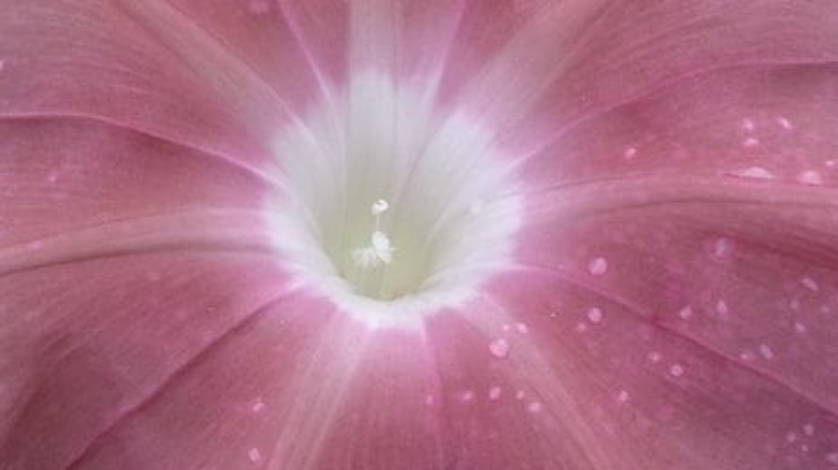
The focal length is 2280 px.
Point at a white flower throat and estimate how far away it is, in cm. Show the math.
Pixel: (391, 199)
Endpoints: (277, 138), (507, 263)
Apparent span = √((507 − 277)² + (263 − 138)²) = 262 px
Real span ≈ 3.1 cm
Distance = focal length × real span / apparent span = 2280 × 3.1 / 262 = 27.0 cm
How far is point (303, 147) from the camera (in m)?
0.27
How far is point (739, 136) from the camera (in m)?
0.24
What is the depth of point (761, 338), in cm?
23.3
